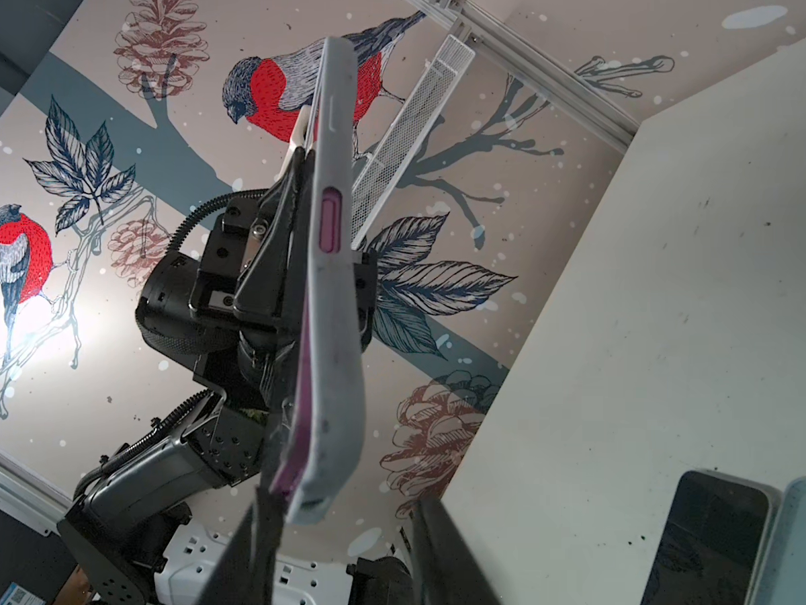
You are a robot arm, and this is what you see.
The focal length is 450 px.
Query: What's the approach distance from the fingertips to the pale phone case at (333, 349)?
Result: About 1.6 cm.
